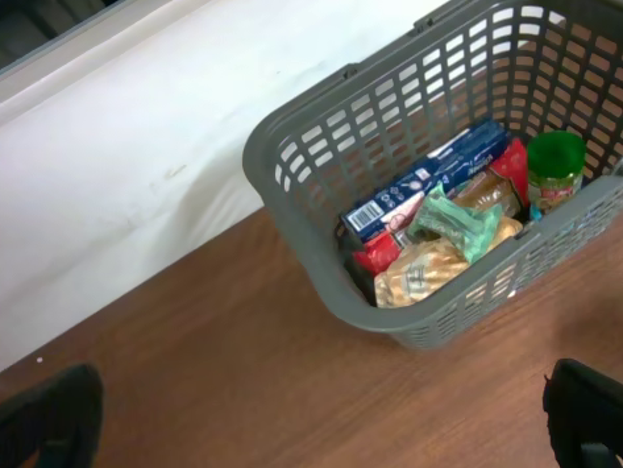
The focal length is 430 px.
nearer the camera? point (520, 253) or point (42, 129) point (520, 253)
nearer the camera? point (476, 222) or point (499, 264) point (499, 264)
distance from camera to point (202, 45) in centimeters? Roughly is fine. Leave out the unit. 56
what is distance of point (401, 426) to the camera
Use centimeters. Roughly is fine. Leave out the unit. 55
Tell me the distance from the viewpoint to point (358, 66). Use centimeters. Roughly is fine. Leave out the unit. 50
